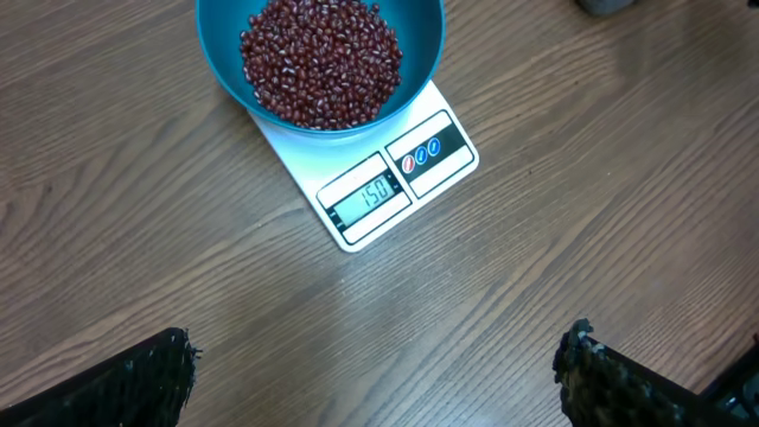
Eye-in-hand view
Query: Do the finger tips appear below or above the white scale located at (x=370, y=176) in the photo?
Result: below
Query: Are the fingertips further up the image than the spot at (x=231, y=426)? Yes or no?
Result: yes
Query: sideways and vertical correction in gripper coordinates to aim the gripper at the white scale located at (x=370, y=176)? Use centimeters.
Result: left by 0.9cm, then down by 4.5cm
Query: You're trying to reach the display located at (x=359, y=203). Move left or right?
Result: left
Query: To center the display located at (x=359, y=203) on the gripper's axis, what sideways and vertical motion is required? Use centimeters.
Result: left by 1.8cm, then down by 6.6cm
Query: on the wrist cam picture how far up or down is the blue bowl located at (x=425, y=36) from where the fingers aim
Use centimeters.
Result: up by 6.5cm
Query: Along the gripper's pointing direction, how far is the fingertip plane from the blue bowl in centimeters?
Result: 25.2cm
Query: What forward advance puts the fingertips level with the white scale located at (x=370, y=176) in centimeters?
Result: 24.4cm
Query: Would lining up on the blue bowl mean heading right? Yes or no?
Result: yes
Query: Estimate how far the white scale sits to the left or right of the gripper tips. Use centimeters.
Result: left by 0.9cm
